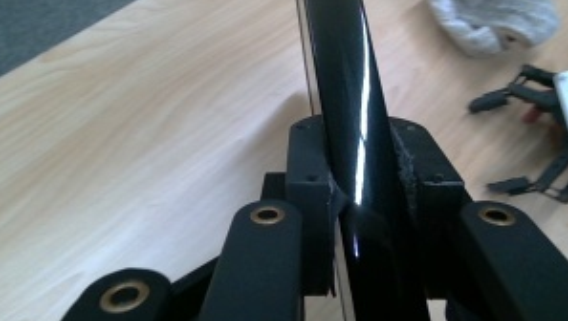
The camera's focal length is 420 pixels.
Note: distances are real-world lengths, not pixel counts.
The segment joining point <427, 67> and point <148, 92> has a length of 29.4 centimetres.
Between point <127, 239> and point <427, 67>, the one more in the foreground is point <127, 239>.
Relative to the camera, point <299, 169> sits at a depth of 8.6 centimetres.
Of point <507, 264> and point <148, 92>, the one farther from the camera is point <148, 92>.
Measured in 3D, the distance from point <127, 239> to point <134, 69> is 16.4 centimetres.
